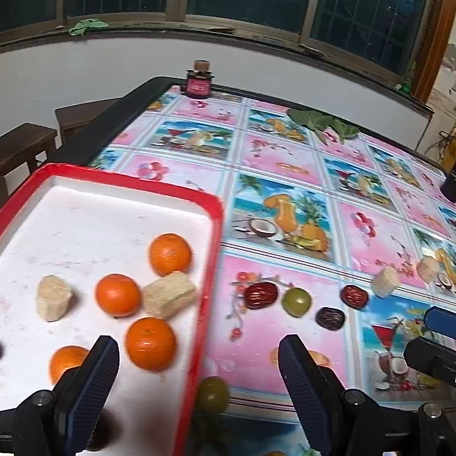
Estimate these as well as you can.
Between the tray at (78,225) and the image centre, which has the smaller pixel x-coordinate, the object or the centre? The object
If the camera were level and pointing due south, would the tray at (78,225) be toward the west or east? East
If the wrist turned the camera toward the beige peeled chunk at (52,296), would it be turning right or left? Left
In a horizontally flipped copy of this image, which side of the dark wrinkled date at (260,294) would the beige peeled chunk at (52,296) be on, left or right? Right
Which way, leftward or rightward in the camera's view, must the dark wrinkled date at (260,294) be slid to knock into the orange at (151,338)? Leftward
